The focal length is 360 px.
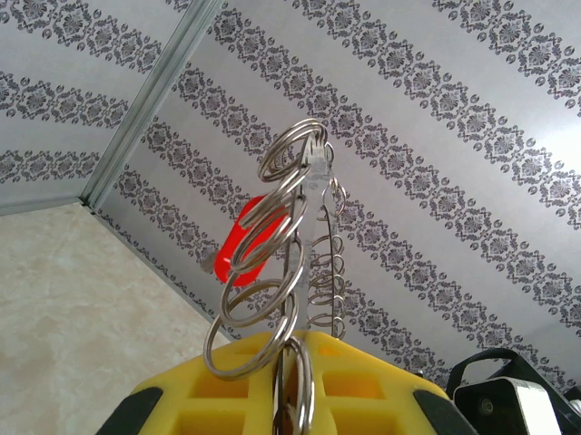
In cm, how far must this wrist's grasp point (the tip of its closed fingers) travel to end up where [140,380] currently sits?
52.7

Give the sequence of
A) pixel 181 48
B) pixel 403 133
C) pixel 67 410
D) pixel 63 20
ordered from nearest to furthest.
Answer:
pixel 67 410
pixel 63 20
pixel 403 133
pixel 181 48

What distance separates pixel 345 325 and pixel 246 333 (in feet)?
0.72

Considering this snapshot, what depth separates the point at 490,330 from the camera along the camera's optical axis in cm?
66.8

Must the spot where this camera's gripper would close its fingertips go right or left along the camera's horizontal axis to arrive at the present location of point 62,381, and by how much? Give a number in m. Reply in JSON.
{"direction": "left", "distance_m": 0.287}

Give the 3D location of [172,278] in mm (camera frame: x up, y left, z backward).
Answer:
(-135, 260, -826)

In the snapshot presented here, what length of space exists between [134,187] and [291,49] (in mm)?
455

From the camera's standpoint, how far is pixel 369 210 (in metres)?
0.69

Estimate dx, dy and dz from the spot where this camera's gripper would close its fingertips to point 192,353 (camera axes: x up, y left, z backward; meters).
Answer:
(-0.204, 0.164, -0.541)

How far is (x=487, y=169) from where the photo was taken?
620mm

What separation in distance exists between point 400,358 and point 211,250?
1.499ft

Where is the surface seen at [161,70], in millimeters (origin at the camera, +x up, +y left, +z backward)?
(307, 251, -723)

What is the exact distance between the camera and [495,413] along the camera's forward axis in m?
0.18

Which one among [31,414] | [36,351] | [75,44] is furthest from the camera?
[75,44]

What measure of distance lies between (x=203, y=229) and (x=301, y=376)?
741 mm

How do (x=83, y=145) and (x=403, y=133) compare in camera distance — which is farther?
(x=83, y=145)

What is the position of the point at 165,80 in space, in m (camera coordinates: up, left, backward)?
(0.289, 0.244, -0.729)

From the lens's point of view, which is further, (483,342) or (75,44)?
(483,342)

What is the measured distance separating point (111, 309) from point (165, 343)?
10.8cm

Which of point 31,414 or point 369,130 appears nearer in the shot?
point 31,414

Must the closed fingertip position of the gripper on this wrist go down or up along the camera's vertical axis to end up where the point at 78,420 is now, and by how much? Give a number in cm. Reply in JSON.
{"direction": "down", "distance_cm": 21.2}

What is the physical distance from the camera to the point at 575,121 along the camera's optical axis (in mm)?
576

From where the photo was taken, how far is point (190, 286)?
0.82 m

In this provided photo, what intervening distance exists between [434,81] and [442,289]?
1.251 ft

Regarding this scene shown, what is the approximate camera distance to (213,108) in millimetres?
730

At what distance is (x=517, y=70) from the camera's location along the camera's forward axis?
1.914ft

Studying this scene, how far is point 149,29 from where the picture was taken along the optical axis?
640mm
